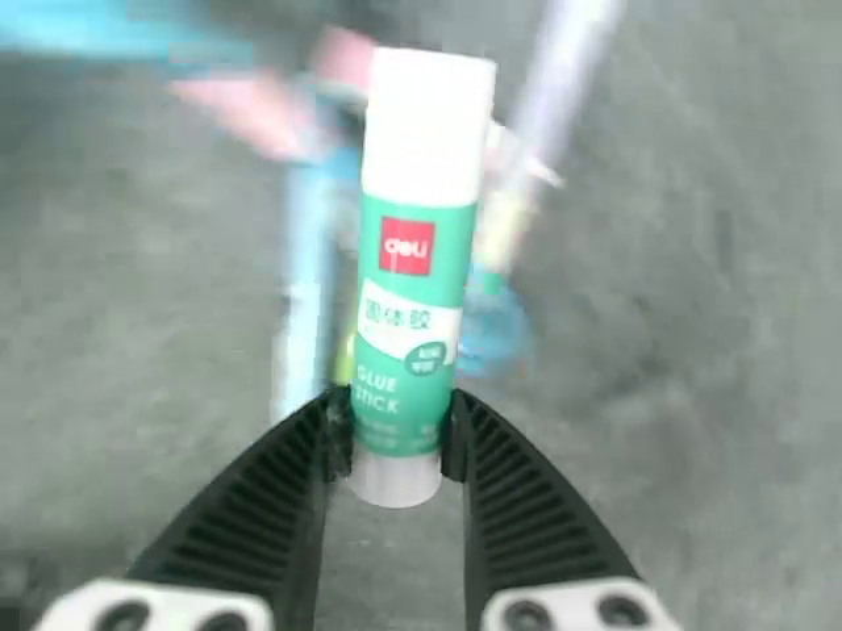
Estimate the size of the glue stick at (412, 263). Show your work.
Physical size ≈ 9.3 cm
Opposite edges: (387, 507), (435, 53)
Apparent size = √((435 − 387)² + (507 − 53)²) = 457 px
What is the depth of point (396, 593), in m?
0.236
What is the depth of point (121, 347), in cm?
20.9
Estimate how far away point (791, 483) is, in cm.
24.8
